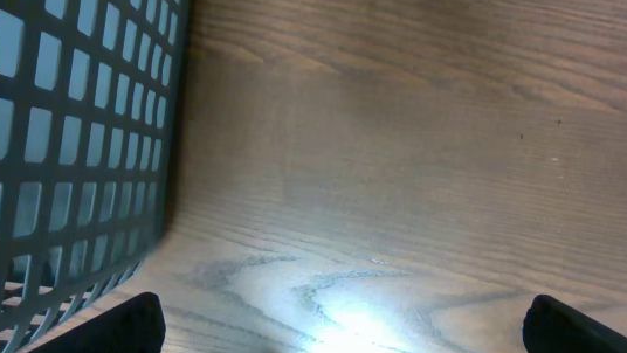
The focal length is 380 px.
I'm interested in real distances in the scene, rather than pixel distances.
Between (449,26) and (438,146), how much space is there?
0.385ft

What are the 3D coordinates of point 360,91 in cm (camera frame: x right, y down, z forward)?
(4.6, -8.2, 36.7)

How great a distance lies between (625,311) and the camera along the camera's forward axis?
0.331m

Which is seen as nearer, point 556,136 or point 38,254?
point 38,254

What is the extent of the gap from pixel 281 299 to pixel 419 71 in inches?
10.14

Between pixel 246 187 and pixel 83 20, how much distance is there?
0.197m

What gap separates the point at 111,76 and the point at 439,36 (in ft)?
0.924

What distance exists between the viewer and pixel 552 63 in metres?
0.347

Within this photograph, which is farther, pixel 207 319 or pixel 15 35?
pixel 207 319

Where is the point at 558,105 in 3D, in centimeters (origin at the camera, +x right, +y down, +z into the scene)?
(23.4, -6.8, 34.5)

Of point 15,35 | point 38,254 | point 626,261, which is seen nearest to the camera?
point 15,35

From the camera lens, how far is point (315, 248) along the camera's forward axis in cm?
36.7

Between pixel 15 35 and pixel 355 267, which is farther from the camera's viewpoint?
pixel 355 267

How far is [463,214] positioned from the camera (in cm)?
35.2

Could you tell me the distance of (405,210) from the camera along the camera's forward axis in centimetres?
35.8

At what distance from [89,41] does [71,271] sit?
13.4cm

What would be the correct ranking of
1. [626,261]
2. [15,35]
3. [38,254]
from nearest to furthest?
[15,35] → [38,254] → [626,261]

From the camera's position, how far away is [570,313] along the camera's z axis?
75 mm

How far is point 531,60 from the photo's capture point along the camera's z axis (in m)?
0.349

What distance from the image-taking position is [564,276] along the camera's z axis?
0.339 meters

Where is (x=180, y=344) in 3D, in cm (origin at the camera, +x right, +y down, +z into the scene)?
(-13.0, 16.5, 37.9)

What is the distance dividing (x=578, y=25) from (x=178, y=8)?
0.373 meters

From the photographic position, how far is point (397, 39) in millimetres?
365
